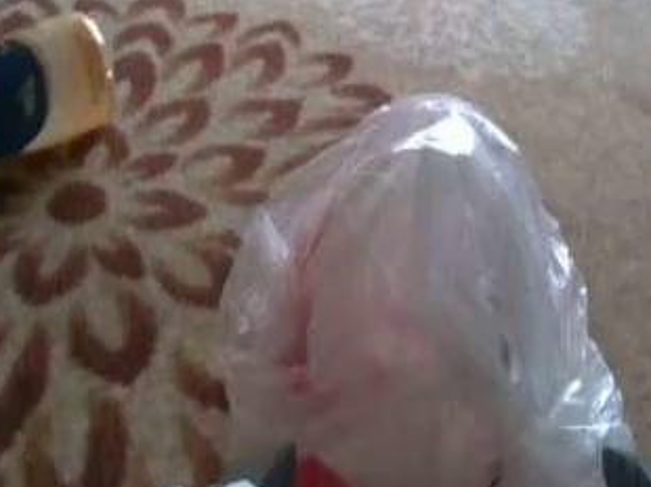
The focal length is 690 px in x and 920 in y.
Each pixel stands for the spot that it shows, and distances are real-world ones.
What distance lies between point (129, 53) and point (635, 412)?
18.10 inches

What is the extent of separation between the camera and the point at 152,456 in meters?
0.345

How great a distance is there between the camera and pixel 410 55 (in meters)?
0.654

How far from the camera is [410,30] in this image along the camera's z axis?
693 mm

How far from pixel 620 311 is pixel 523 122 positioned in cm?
19.3

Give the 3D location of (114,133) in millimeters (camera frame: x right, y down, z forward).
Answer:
(-152, -61, 528)

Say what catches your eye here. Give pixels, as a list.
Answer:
- bag (418, 307)

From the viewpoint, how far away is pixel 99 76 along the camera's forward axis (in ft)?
1.641

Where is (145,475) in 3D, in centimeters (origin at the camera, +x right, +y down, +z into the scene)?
(-8.3, 8.3, 33.8)

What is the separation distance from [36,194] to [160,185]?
0.251 feet

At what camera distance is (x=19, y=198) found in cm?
47.1

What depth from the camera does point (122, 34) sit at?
0.632 m

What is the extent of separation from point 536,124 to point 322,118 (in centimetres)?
18.9

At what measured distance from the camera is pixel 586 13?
2.515ft

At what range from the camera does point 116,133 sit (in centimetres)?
52.8
